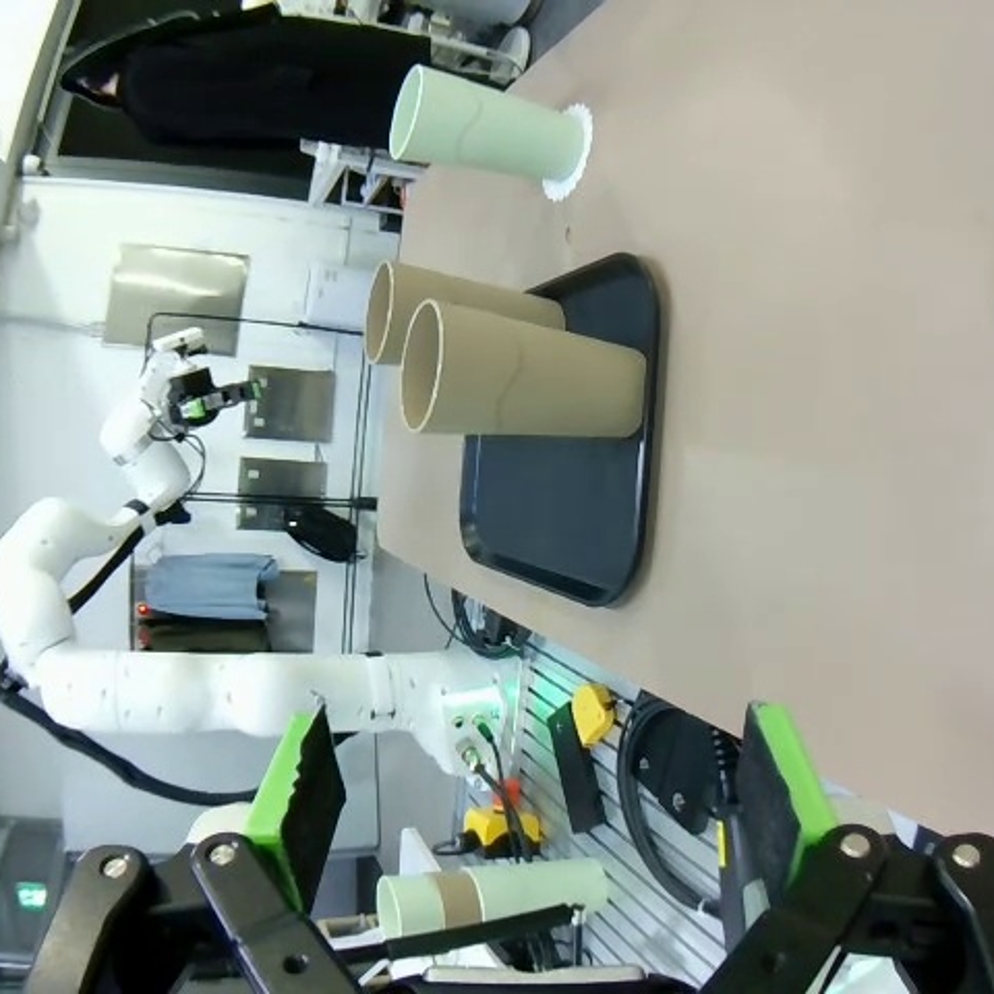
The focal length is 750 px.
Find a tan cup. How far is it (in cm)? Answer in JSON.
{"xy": [481, 373], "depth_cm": 44.5}
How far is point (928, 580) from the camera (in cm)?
30.7
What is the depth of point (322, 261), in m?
4.207
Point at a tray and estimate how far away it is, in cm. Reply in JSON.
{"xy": [553, 508], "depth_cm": 63.5}
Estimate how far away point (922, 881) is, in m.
0.089
